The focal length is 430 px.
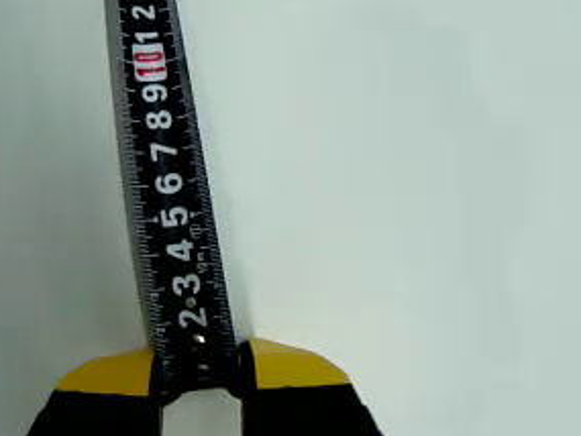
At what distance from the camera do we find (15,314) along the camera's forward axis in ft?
0.40

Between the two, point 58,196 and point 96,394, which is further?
point 58,196

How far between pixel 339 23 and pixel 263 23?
0.03 m

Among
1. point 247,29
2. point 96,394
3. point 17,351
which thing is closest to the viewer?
point 96,394

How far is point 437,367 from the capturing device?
5.87 inches

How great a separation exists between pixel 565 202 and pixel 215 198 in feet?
0.50

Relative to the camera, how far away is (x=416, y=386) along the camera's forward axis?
0.15 m

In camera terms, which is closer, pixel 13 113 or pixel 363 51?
pixel 13 113

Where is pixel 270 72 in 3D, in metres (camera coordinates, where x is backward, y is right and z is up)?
(-0.144, -0.006, 0.050)

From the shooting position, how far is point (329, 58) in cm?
14.9

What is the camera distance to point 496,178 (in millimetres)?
159

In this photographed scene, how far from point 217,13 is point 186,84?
1.45 inches

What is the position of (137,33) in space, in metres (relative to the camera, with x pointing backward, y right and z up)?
(-0.123, -0.048, 0.059)

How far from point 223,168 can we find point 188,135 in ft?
0.06

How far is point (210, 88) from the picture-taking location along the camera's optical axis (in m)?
0.14

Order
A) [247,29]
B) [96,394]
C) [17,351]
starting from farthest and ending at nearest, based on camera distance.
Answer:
[247,29] → [17,351] → [96,394]

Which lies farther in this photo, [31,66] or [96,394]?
[31,66]

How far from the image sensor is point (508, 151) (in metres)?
0.16

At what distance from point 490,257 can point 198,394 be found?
0.379ft

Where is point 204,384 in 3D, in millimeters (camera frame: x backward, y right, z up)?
(-115, -22, -48)

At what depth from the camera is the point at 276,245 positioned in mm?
140

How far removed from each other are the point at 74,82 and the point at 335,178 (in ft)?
0.32

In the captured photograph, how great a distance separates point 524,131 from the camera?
6.45 inches
